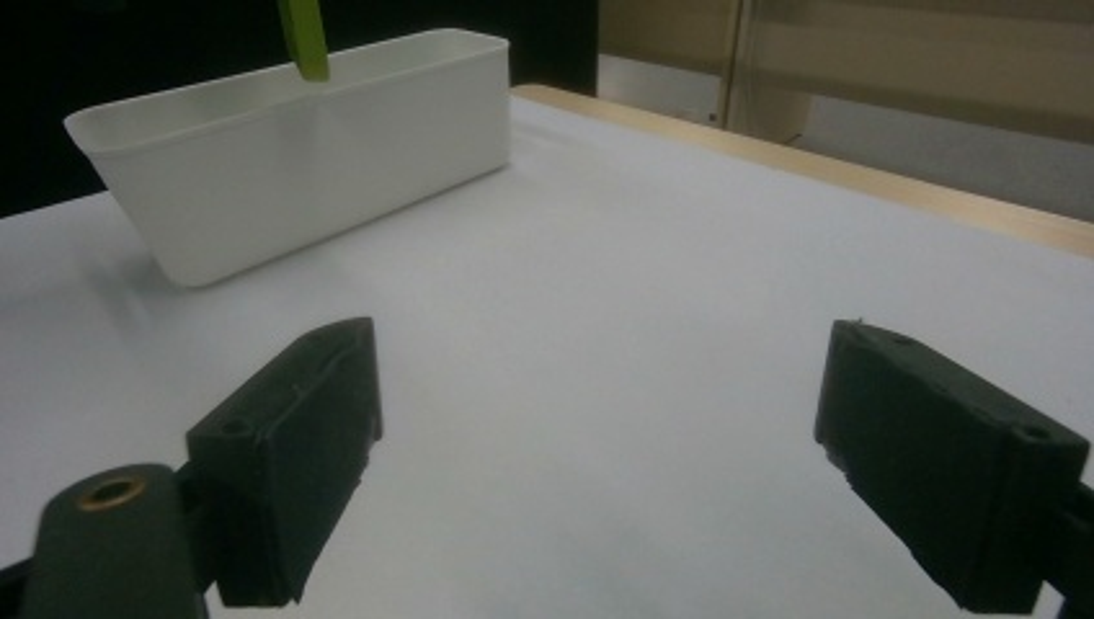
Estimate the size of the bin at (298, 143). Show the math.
Actual size ≈ 25.7 cm
Edge pixels: (117, 203), (509, 114)
Size in pixels = √((509 - 117)² + (203 - 114)²) = 402 px
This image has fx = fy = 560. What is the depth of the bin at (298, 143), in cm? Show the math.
Distance = focal length · actual size / size in pixels = 560 · 25.7 / 402 = 35.8 cm
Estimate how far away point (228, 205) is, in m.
0.329
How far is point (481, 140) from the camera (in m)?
0.425
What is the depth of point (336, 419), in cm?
7.9
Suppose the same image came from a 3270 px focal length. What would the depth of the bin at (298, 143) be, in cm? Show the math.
Distance = focal length · actual size / size in pixels = 3270 · 25.7 / 402 = 209.1 cm
